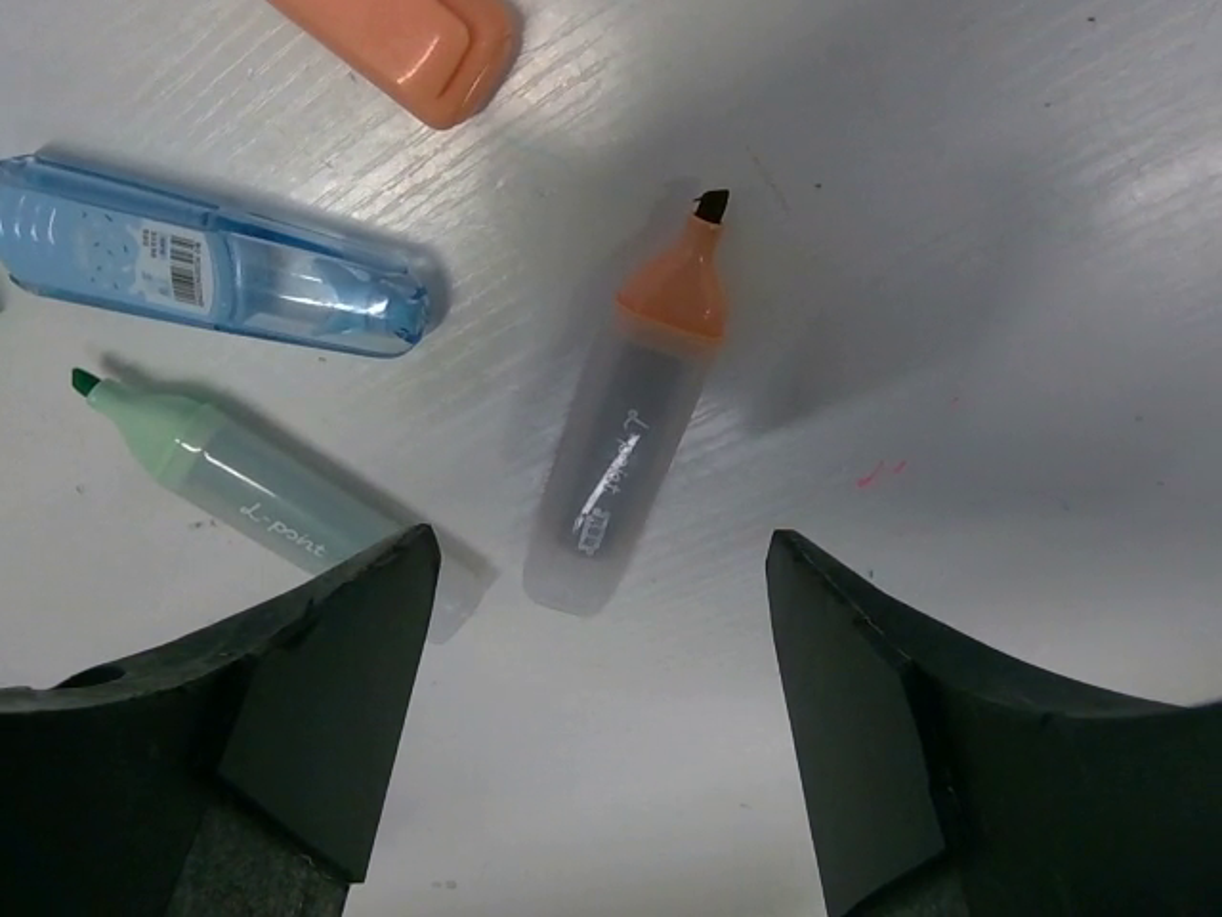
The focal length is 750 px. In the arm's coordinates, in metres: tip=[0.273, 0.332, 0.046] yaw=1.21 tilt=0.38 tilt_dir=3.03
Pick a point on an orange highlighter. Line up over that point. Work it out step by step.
Orange highlighter: pixel (642, 383)
Spot straight below the gripper: (615, 477)
Error right in the picture ≈ 0.006 m
Error up in the picture ≈ 0.026 m
Picture right, in the arm's axes = (cos(yaw), sin(yaw)) = (cos(1.21), sin(1.21)) = (0.353, 0.936)
Picture up, in the arm's axes = (-sin(yaw), cos(yaw)) = (-0.936, 0.353)
Move = error right · picture right + error up · picture up = 0.006 · (0.353, 0.936) + 0.026 · (-0.936, 0.353) = (-0.022, 0.015) m
New position = tip + move = (0.273, 0.332) + (-0.022, 0.015) = (0.251, 0.347) m
Length of the move = √((-0.022)² + 0.015²) = 0.027 m
Already lined up (within 0.02 m)? 0.027 ≥ 0.02, so no
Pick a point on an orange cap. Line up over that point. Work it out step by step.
Orange cap: pixel (676, 295)
Spot straight below the gripper: (615, 477)
Error right in the picture ≈ 0.014 m
Error up in the picture ≈ 0.046 m
Picture right, in the arm's axes = (cos(yaw), sin(yaw)) = (cos(1.21), sin(1.21)) = (0.353, 0.936)
Picture up, in the arm's axes = (-sin(yaw), cos(yaw)) = (-0.936, 0.353)
Move = error right · picture right + error up · picture up = 0.014 · (0.353, 0.936) + 0.046 · (-0.936, 0.353) = (-0.038, 0.029) m
New position = tip + move = (0.273, 0.332) + (-0.038, 0.029) = (0.235, 0.361) m
Length of the move = √((-0.038)² + 0.029²) = 0.048 m
Already lined up (within 0.02 m)? 0.048 ≥ 0.02, so no
